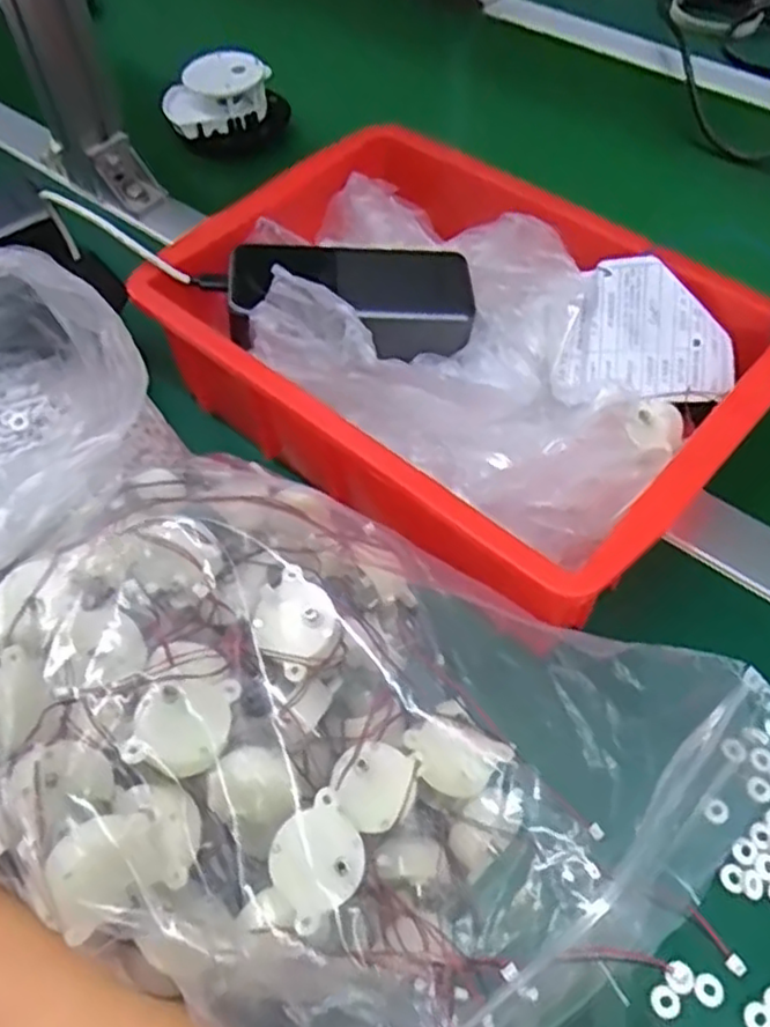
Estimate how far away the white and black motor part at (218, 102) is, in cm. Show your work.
Edge pixels: (161, 105), (290, 106)
Real span ≈ 10.3 cm
Span in pixels = √((290 - 161)² + (106 - 105)²) = 129 px
Focal length ≈ 770 px
Depth = focal length × real span / span in pixels = 770 × 10.3 / 129 = 61.5 cm
